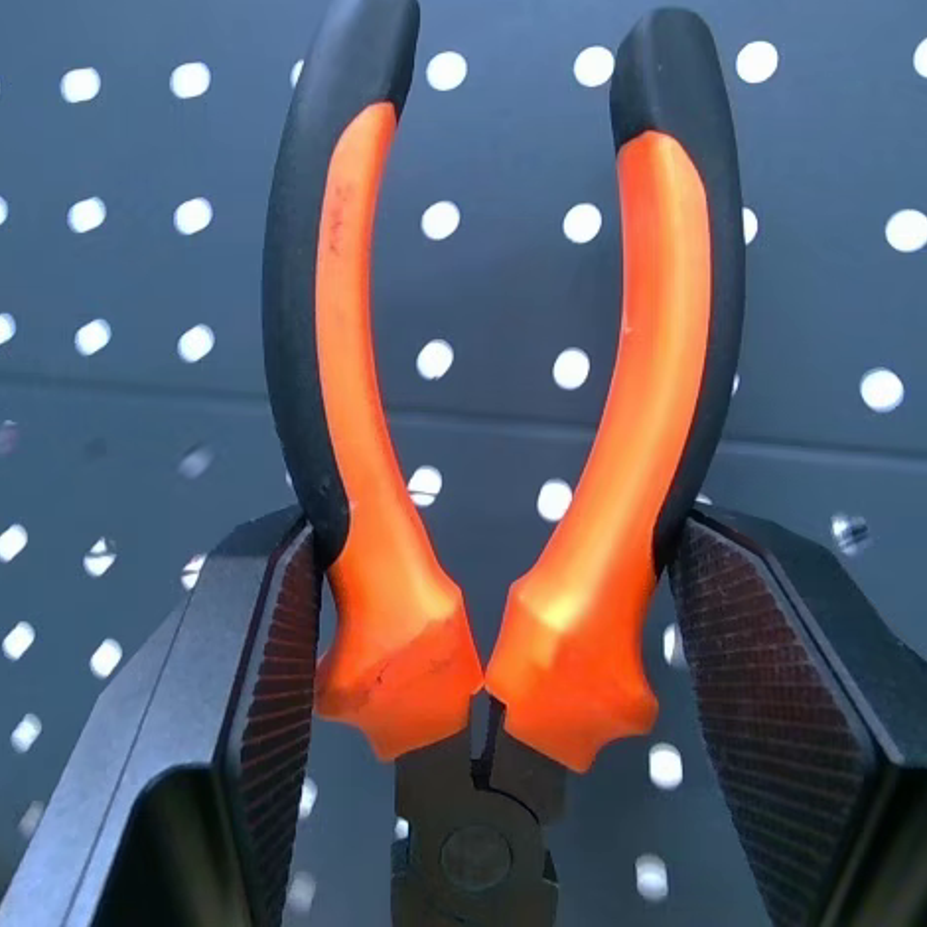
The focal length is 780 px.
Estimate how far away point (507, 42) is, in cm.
13.8
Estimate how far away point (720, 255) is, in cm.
8.5
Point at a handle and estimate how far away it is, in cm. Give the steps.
Position in the image: (565, 671)
Endpoints: (560, 763), (712, 43)
Apparent size = sqrt((712 - 560)**2 + (763 - 43)**2) = 736 px
True size ~ 8.5 cm
Distance from the camera = focal length * true size / apparent size = 780 * 8.5 / 736 = 9.0 cm
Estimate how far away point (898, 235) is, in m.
0.126
